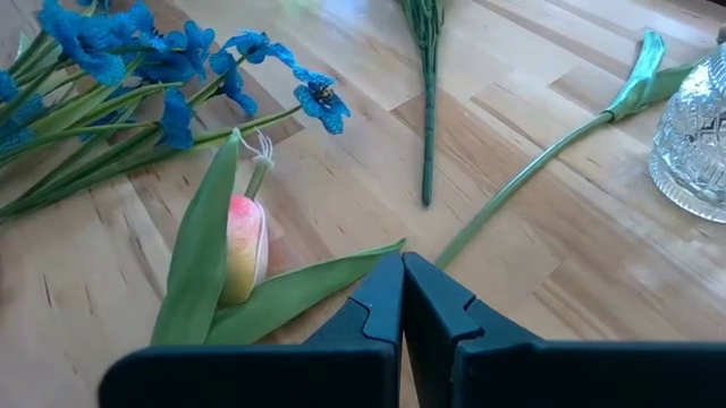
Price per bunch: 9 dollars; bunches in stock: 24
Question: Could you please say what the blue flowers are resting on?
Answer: The blue flowers are resting on a wooden surface.

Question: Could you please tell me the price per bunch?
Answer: The price per bunch is 9 dollars.

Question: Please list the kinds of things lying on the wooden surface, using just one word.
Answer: Flowers

Question: How long would a straight line from the loose green stem at (428, 102) to the point at (273, 340) be?
Answer: 0.149 metres.

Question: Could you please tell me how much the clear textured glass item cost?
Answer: Can't tell from a photo.

